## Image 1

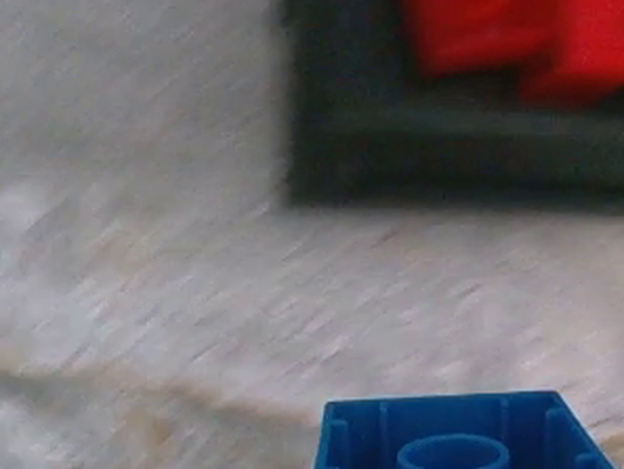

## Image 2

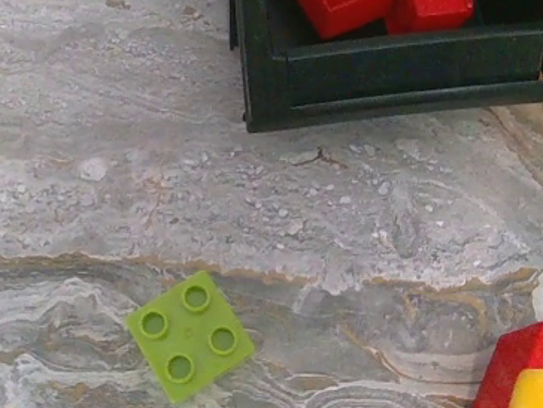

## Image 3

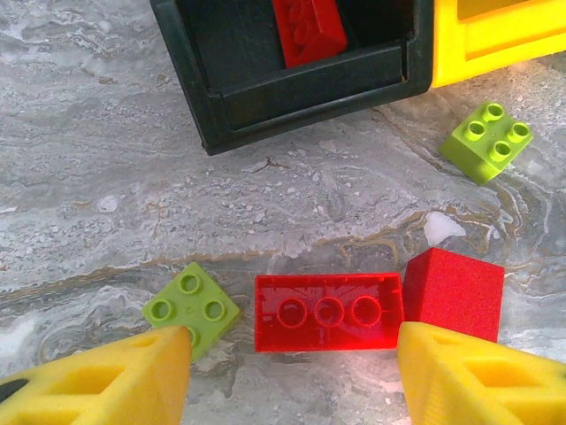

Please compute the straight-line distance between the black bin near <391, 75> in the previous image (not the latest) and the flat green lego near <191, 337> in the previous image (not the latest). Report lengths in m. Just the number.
0.112

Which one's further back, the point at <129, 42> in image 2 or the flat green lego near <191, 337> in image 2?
point at <129, 42> in image 2

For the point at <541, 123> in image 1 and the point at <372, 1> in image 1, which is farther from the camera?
point at <372, 1> in image 1

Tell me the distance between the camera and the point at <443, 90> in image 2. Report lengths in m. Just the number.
0.213

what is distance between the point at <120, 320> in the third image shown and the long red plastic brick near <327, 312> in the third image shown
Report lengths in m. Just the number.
0.101

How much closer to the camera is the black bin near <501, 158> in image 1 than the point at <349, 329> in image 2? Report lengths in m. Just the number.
0.030

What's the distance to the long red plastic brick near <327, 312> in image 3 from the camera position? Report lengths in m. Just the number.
0.154

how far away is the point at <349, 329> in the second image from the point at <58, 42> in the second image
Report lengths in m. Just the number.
0.171

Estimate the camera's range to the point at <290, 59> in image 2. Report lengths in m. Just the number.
0.198

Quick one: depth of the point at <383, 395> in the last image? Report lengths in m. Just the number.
0.158

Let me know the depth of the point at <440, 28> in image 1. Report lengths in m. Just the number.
0.202

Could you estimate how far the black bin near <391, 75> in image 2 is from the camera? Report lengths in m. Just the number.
0.208

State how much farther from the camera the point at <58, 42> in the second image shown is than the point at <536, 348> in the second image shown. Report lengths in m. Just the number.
0.065

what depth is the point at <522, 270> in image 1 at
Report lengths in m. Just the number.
0.220

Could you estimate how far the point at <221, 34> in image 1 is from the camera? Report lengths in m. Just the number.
0.223

